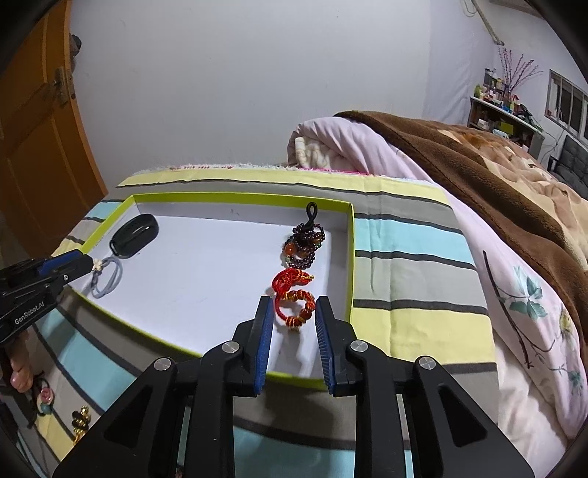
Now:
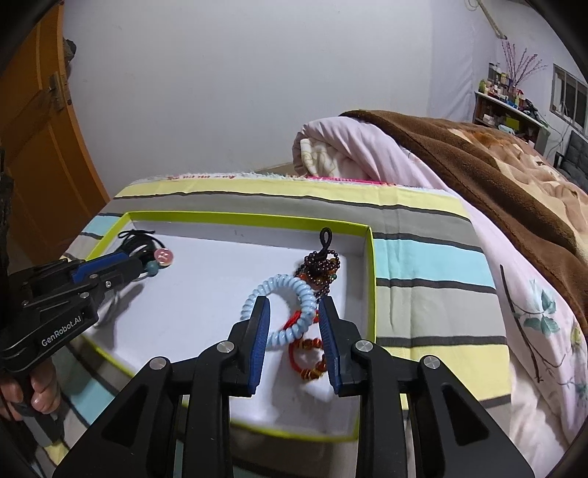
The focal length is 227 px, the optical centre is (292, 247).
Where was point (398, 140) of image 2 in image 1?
[387, 138]
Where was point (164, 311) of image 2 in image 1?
[164, 278]
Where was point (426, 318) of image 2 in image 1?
[405, 285]
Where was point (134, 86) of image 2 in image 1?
[136, 84]
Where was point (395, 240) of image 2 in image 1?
[376, 219]
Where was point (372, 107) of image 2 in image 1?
[366, 109]
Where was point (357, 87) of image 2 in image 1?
[352, 90]
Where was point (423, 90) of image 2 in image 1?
[418, 94]
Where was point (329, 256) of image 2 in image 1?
[315, 229]
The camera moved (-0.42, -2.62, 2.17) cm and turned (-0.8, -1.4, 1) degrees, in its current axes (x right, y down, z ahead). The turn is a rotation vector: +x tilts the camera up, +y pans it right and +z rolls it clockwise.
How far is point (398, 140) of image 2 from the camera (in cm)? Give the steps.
Same point in image 1: (387, 138)
Lens distortion: too large to triangulate
Depth by eye ≈ 39.6 cm
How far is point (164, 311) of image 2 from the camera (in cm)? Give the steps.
Same point in image 1: (164, 278)
Lens distortion: too large to triangulate
Depth by eye ≈ 16.4 cm
